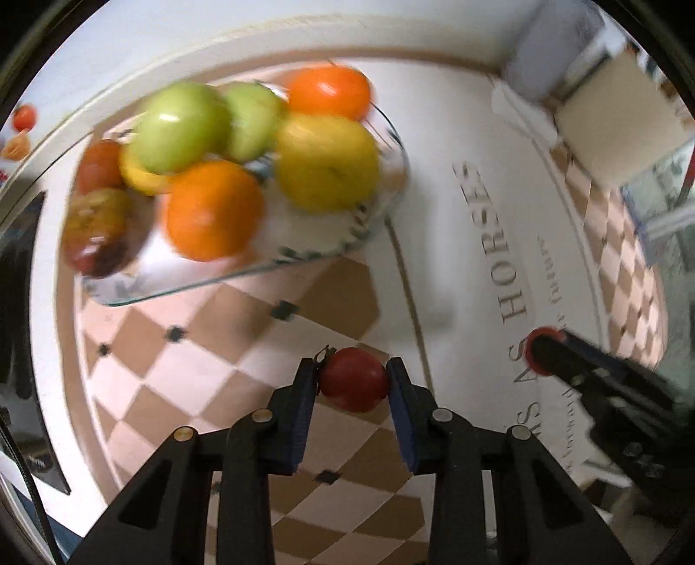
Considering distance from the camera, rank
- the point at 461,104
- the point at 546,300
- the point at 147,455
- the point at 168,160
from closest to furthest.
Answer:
1. the point at 168,160
2. the point at 147,455
3. the point at 546,300
4. the point at 461,104

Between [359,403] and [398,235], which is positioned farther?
[398,235]

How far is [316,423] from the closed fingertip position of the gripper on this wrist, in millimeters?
61

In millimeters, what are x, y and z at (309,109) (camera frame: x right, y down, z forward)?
(-25, -114, 134)

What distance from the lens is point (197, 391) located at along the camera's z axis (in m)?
0.154

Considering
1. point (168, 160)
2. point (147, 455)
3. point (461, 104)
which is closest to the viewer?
point (168, 160)

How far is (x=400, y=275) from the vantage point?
0.592ft

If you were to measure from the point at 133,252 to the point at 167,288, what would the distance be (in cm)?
5.2

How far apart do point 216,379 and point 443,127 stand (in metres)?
0.288

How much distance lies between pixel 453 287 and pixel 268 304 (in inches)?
5.10

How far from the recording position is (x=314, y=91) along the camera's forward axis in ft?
0.414

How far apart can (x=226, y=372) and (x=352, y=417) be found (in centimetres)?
8.9

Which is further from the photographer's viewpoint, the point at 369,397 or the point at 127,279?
the point at 127,279

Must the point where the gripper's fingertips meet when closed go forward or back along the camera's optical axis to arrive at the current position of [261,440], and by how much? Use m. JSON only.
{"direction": "back", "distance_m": 0.061}

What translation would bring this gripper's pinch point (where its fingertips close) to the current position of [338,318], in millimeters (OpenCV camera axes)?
(-7, -19, 41)

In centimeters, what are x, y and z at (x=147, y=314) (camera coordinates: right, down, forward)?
(-15.1, 1.4, 15.7)

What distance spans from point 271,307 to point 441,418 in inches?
5.00

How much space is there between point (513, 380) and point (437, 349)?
78 mm

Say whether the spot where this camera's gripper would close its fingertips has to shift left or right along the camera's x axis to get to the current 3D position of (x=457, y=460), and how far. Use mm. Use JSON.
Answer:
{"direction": "right", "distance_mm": 29}

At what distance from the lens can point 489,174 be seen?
0.206 m

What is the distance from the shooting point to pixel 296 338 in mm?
167

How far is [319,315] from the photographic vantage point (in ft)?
0.560

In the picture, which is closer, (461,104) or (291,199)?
(291,199)

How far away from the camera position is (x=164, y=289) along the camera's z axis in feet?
0.447

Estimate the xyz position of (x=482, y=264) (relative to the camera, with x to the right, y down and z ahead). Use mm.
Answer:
(104, -24, 189)

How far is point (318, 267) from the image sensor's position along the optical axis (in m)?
0.176

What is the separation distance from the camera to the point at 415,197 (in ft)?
0.630
